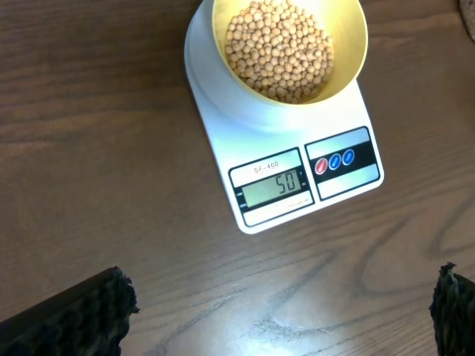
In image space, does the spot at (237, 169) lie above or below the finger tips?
above
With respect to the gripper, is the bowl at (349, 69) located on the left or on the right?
right
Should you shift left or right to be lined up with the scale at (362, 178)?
right
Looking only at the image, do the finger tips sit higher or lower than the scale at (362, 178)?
lower
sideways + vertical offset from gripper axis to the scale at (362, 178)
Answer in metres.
right 0.075 / down 0.066
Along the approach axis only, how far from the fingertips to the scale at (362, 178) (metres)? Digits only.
0.210
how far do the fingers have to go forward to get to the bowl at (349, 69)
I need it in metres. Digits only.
0.201
